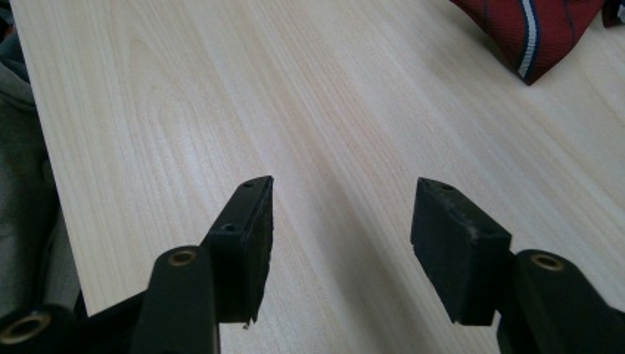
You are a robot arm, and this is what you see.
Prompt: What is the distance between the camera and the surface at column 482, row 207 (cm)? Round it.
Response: 14

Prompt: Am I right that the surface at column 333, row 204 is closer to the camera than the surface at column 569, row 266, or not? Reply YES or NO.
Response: NO.

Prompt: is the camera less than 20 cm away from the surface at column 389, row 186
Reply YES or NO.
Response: YES.

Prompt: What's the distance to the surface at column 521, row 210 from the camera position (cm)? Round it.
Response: 13

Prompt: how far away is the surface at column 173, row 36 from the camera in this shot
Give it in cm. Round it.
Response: 18

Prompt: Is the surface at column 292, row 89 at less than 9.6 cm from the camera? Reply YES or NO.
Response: NO.

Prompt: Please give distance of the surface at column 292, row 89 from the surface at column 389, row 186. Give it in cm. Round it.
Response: 7

